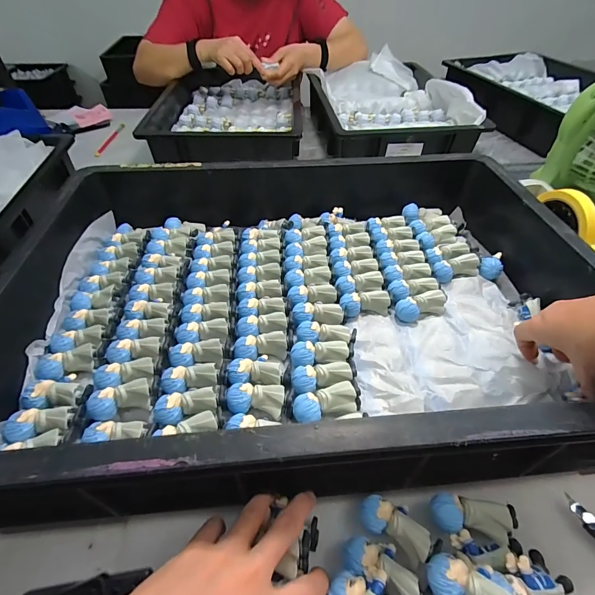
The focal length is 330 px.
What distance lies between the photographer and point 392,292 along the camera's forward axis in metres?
0.396

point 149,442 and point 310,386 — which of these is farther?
point 310,386

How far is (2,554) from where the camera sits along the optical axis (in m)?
0.276

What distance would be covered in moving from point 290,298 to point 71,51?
182.4 centimetres

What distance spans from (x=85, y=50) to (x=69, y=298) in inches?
68.89

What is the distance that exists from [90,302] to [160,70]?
70.2 cm

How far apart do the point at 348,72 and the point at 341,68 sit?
23mm

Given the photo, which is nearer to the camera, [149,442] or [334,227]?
[149,442]

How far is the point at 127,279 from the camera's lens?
1.329 ft

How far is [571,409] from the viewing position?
223 millimetres

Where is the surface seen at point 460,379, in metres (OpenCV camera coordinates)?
(0.160, 0.081, 0.328)

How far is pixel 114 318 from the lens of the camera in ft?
1.183

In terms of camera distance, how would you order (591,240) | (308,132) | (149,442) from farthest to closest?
(308,132)
(591,240)
(149,442)

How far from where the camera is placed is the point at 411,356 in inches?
14.26

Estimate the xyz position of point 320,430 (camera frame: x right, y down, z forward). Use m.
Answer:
(0.015, 0.085, 0.214)

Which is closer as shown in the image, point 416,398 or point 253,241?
point 416,398

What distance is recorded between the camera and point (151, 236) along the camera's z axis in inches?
18.25

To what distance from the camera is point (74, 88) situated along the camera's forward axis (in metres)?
1.884

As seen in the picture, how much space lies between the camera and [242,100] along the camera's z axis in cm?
87.5

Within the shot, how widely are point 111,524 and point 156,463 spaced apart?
5.91 inches

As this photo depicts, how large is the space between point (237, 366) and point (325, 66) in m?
0.846

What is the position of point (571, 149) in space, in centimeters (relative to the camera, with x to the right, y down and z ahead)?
(44.6, -24.1, 54.3)

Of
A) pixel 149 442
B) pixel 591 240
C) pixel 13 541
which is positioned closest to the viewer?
pixel 149 442
